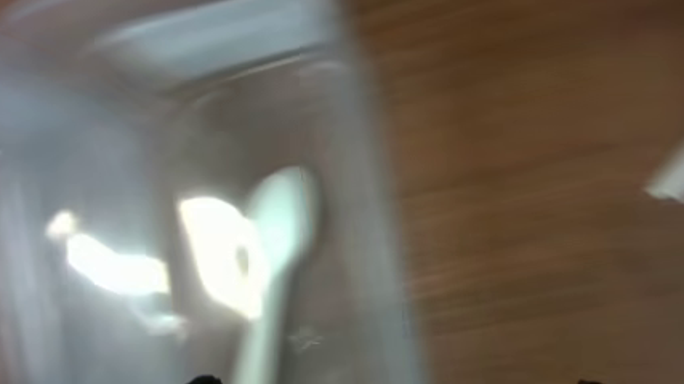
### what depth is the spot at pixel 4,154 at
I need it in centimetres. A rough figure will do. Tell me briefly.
I'd estimate 33 cm.

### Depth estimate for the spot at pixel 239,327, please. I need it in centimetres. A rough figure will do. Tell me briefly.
Approximately 28 cm.

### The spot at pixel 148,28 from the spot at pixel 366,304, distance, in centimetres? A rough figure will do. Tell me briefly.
17 cm or so.

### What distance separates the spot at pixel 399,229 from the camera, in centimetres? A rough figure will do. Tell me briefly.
That's 27 cm.

